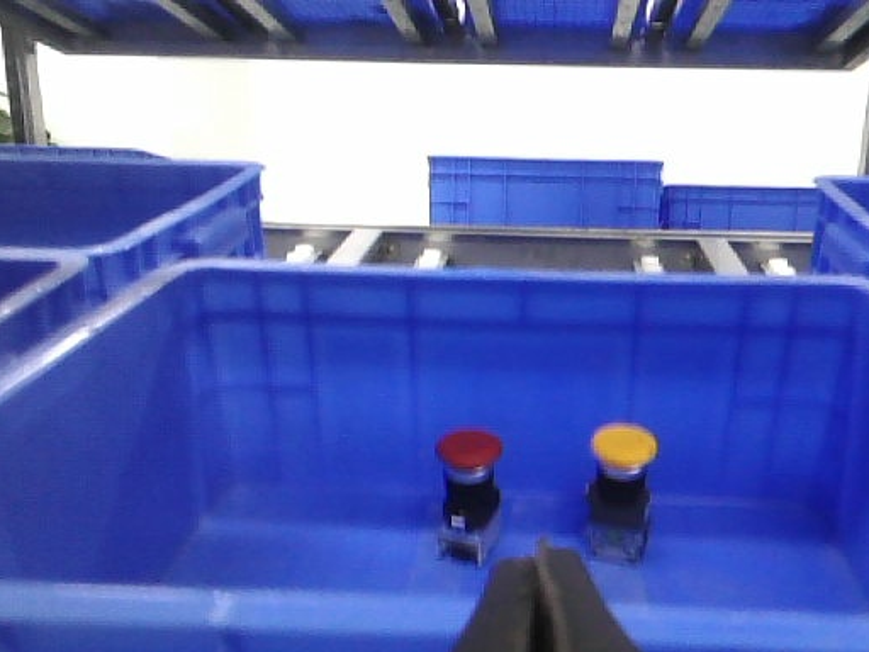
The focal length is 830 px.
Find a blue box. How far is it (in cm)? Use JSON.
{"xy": [689, 207], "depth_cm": 192.2}
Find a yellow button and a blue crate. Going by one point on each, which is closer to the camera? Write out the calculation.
Yellow button: at (622, 445), depth ~ 48.5 cm
Blue crate: at (476, 191), depth ~ 156.8 cm
Compare the depths: 48.5 < 156.8
Answer: yellow button
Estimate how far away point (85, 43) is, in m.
2.105
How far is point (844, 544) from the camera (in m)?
0.516
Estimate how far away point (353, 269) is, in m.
0.513
